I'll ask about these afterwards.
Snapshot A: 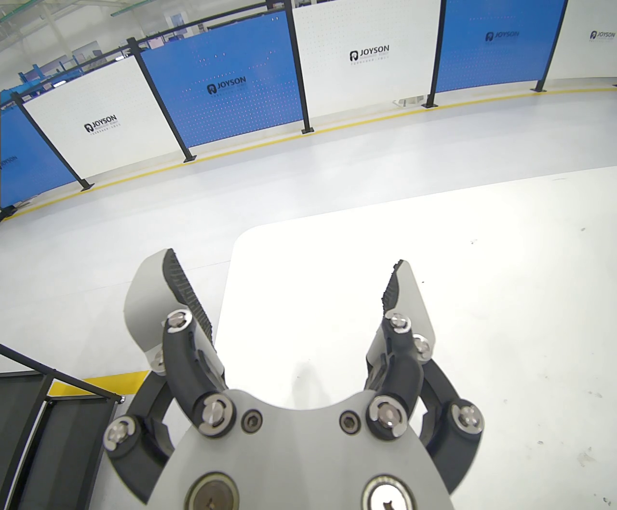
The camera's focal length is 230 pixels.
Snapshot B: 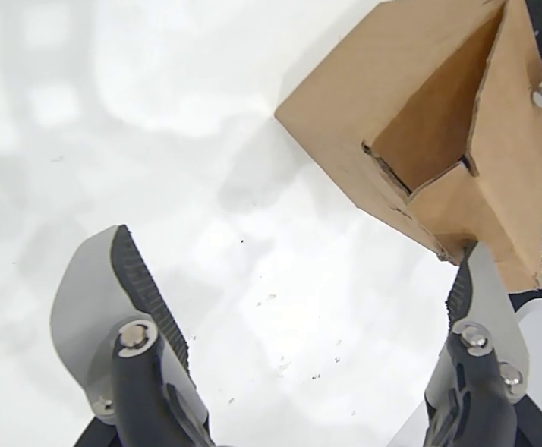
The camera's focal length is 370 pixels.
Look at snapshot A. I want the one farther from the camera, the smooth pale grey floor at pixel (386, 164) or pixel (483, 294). smooth pale grey floor at pixel (386, 164)
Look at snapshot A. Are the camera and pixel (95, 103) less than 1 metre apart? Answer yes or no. no
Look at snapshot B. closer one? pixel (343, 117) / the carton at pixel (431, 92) carton at pixel (431, 92)
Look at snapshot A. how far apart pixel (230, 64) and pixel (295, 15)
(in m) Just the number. 0.70
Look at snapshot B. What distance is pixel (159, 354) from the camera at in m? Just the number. 0.08
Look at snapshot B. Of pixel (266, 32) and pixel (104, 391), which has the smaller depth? pixel (104, 391)
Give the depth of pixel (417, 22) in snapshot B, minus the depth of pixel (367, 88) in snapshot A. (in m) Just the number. -2.21
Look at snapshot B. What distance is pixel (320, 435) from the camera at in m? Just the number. 0.30
